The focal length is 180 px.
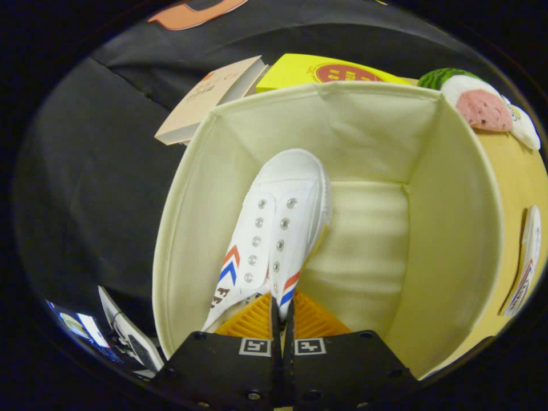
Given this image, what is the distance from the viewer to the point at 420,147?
11.6 cm

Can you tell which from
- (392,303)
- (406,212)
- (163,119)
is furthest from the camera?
(163,119)

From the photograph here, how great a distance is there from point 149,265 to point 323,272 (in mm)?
723

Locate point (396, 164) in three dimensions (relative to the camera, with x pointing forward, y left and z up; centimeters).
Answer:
(15.3, -12.4, 4.9)

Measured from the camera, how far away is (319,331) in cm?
7.3

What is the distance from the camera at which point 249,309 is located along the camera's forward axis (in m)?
0.100

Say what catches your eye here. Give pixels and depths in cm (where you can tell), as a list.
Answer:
- watermelon-slice plush (472,100)
- white canvas shoe (275,228)
- tan book (210,96): 24.8 cm
- yellow box (327,71)
- open cream fabric storage box (459,228)

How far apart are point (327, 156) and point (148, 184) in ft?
2.167

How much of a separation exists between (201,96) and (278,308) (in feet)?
1.244

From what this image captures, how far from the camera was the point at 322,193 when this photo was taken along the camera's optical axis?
12.1 centimetres

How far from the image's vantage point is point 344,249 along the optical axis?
0.201m

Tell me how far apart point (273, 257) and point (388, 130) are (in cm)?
14.4

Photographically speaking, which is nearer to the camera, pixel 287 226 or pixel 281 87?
pixel 287 226

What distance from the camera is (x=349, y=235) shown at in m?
0.206

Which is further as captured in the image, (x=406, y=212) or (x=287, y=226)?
(x=406, y=212)

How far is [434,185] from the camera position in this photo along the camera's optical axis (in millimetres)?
109

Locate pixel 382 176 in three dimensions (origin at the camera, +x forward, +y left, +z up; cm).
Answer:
(18.3, -12.4, 4.0)

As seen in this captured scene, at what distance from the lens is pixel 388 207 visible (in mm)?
195
